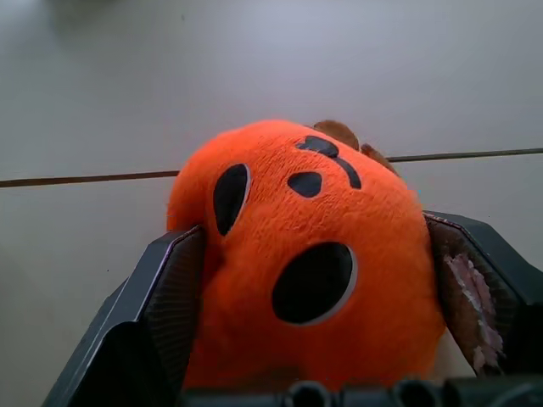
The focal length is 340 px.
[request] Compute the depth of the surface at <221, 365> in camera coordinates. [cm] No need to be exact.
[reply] It's 8 cm away.
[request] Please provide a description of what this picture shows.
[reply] The picture shows an orange plush toy with black facial markings positioned between the two dark jaws of a gripper, above a pale tiled surface with a brown seam.
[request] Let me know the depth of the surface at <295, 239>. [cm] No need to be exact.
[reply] Close to 8 cm.
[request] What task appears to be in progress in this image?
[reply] A gripper appears to be grasping a stuffed toy.
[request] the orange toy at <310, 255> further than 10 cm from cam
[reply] No
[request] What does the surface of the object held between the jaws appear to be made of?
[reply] Soft, plush fabric.
